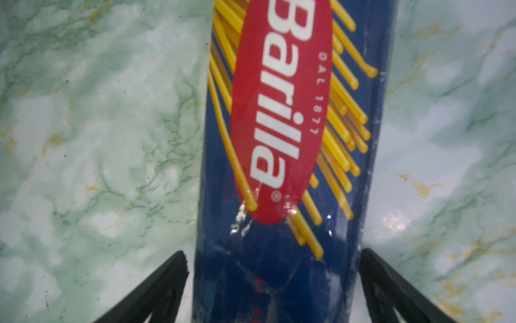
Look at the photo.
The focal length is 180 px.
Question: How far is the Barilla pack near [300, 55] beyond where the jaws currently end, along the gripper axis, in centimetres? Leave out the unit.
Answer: 1.0

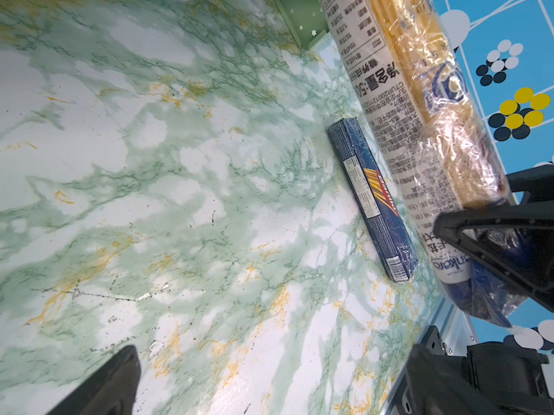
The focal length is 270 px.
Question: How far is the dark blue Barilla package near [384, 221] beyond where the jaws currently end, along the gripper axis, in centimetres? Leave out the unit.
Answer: 31.6

